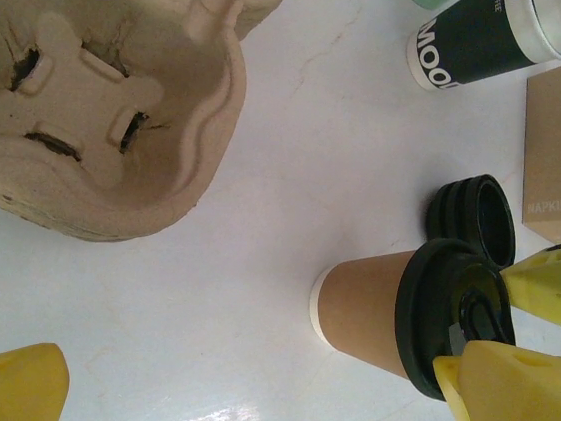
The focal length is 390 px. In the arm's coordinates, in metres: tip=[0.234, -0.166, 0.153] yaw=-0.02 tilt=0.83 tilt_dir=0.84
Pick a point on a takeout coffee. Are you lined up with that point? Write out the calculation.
Takeout coffee: at (367, 312)
Going straight down, the gripper lands at: (111, 316)
Error right in the image ≈ 0.124 m
Error up in the image ≈ -0.002 m
Image right, in the arm's axes = (cos(yaw), sin(yaw)) = (cos(-0.02), sin(-0.02)) = (1.000, -0.020)
Image up, in the arm's axes = (-sin(yaw), cos(yaw)) = (0.020, 1.000)
Move = error right × image right + error up × image up = 0.124 × (1.000, -0.020) + (-0.002) × (0.020, 1.000) = (0.124, -0.004) m
Target = tip + move = (0.234, -0.166) + (0.124, -0.004) = (0.358, -0.170) m
Distance to move = √(0.124² + (-0.004)²) = 0.124 m
Lined up (within 0.02 m)? 0.124 ≥ 0.02, so no
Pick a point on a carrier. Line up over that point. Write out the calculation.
Carrier: at (85, 107)
Going straight down, the gripper lands at: (111, 316)
Error right in the image ≈ -0.027 m
Error up in the image ≈ 0.091 m
Image right, in the arm's axes = (cos(yaw), sin(yaw)) = (cos(-0.02), sin(-0.02)) = (1.000, -0.020)
Image up, in the arm's axes = (-sin(yaw), cos(yaw)) = (0.020, 1.000)
Move = error right × image right + error up × image up = -0.027 × (1.000, -0.020) + 0.091 × (0.020, 1.000) = (-0.025, 0.092) m
Target = tip + move = (0.234, -0.166) + (-0.025, 0.092) = (0.209, -0.074) m
Distance to move = √((-0.025)² + 0.092²) = 0.095 m
Lined up before the move (within 0.02 m)? 0.095 ≥ 0.02, so no
